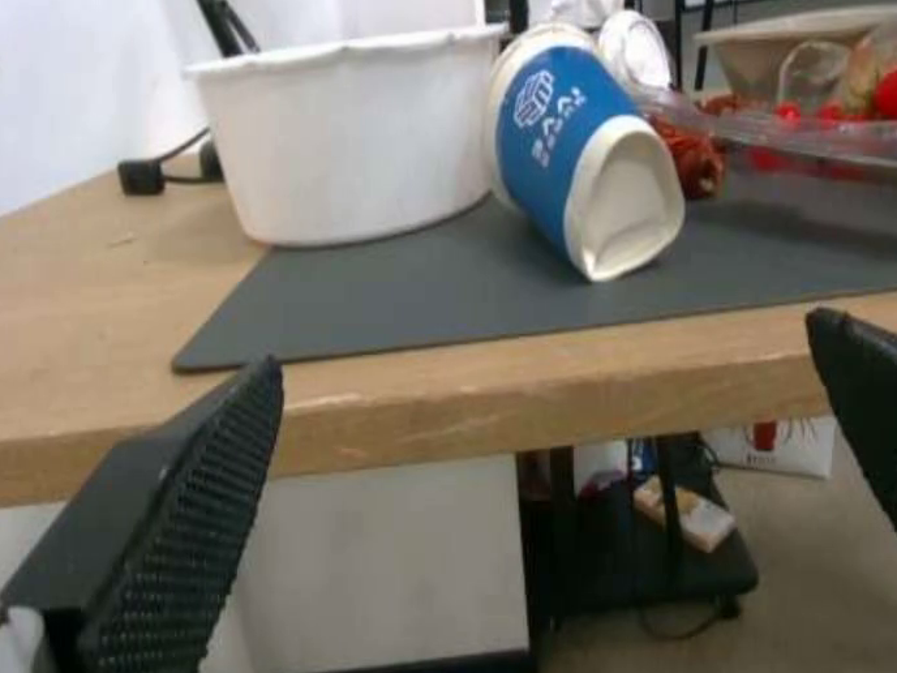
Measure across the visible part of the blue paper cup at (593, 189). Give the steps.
Real size ~ 12.3 cm
Edges: (501, 55), (644, 263)
Apparent size = sqrt((644 - 501)**2 + (263 - 55)**2) = 252 px
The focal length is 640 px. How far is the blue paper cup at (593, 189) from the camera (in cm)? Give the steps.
Distance = focal length * real size / apparent size = 640 * 12.3 / 252 = 31.2 cm
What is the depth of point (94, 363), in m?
0.283
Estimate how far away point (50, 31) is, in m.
0.792
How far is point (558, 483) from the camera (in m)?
1.106
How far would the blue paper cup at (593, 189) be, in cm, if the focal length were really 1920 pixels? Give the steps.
Distance = focal length * real size / apparent size = 1920 * 12.3 / 252 = 93.7 cm
